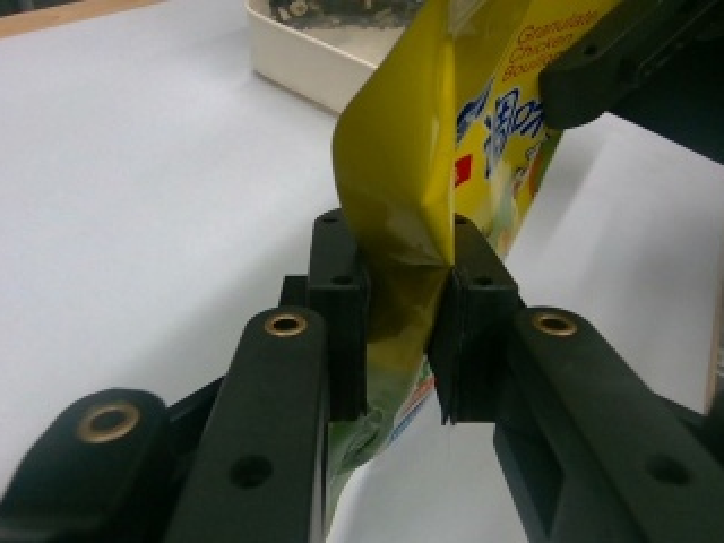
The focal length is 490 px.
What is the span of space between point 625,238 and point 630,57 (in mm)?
254

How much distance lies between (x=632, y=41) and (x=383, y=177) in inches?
2.94

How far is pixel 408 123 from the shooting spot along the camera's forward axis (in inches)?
3.04

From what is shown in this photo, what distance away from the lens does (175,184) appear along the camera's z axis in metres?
0.284

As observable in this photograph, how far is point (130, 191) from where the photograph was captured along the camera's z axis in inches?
10.75

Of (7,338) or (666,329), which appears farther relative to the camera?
(666,329)

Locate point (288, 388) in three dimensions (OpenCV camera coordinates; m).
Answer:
(-0.010, 0.015, 0.064)

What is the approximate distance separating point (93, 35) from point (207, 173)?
195 mm

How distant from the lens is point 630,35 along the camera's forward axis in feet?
0.363

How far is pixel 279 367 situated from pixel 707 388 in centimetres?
27.8

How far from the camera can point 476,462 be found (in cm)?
20.5

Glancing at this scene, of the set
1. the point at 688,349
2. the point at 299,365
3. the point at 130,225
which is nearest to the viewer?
the point at 299,365

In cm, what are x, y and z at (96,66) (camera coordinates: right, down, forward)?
(-19.3, -14.9, 35.3)

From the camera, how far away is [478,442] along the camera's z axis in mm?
212

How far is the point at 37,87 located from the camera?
0.322 meters

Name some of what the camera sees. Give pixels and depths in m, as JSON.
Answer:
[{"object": "pouch", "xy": [410, 136], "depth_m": 0.078}]

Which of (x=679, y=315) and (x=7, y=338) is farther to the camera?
(x=679, y=315)

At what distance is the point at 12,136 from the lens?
284mm
